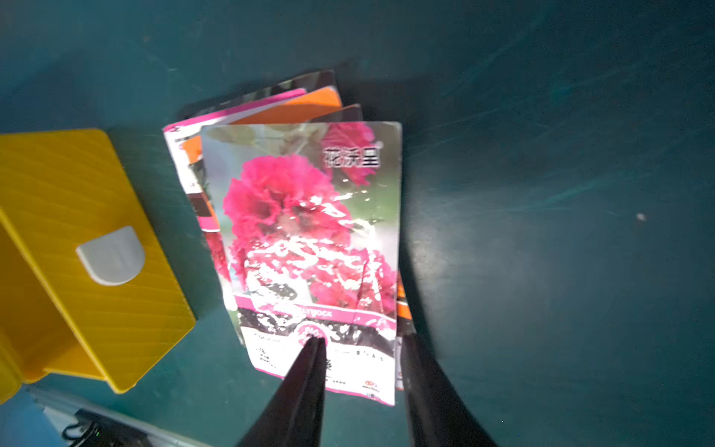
(1) Locate the top packet and estimate the distance from the camera (inches).
Solution: (310,240), 6 inches
(2) Along the viewing direction, how far away is the spot at (263,355)? Round it.
Solution: 7 inches.
